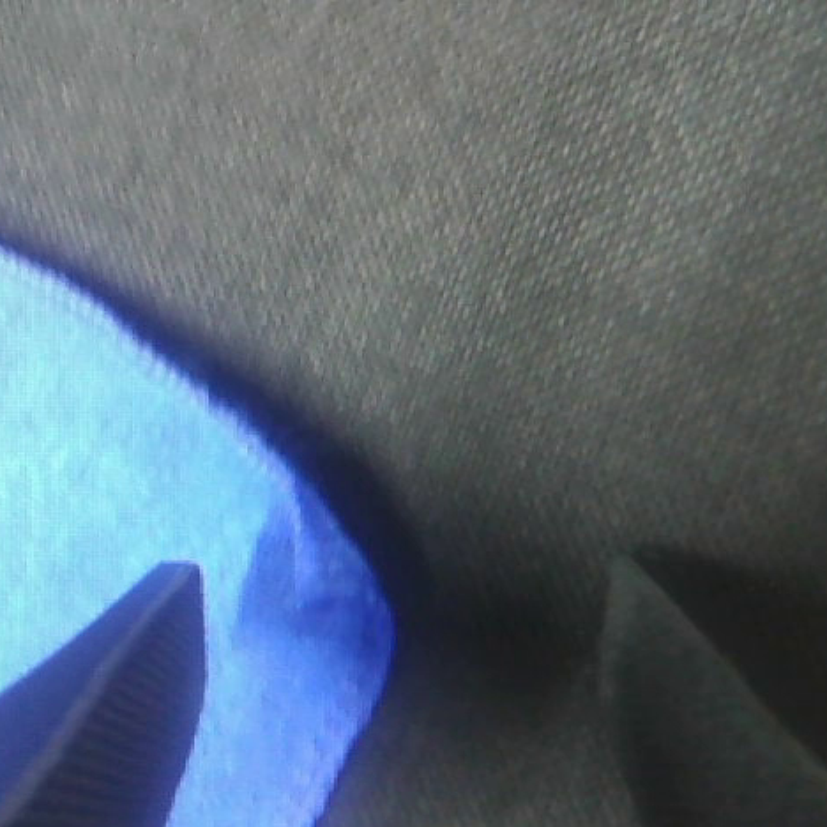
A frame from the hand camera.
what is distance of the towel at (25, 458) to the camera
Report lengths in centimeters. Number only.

14.0

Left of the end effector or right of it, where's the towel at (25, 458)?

left

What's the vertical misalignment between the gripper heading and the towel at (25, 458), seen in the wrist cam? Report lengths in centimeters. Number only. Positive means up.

1.3

